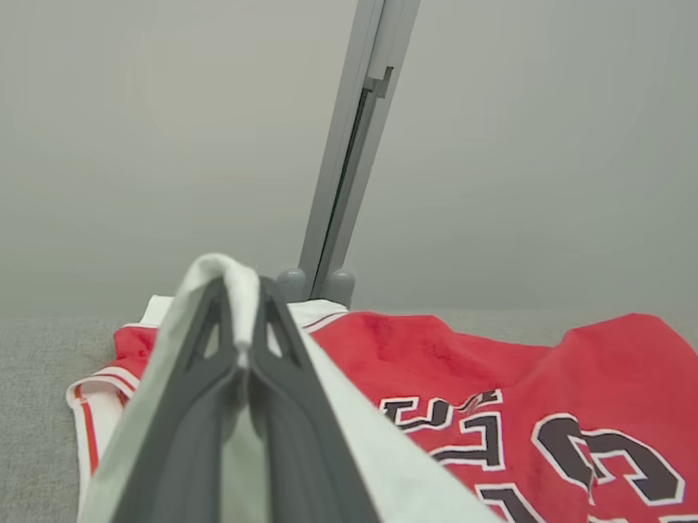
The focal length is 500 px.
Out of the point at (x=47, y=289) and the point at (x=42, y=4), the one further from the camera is the point at (x=47, y=289).
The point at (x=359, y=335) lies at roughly 31.1 cm from the camera.
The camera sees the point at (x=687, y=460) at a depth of 26.9 cm.
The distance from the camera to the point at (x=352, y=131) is 59.0 cm.
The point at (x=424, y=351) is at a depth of 30.9 cm.
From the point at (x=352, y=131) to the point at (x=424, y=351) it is 35.1 cm.
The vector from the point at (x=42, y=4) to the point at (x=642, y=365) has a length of 54.6 cm.
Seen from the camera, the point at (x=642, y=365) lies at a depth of 34.6 cm.
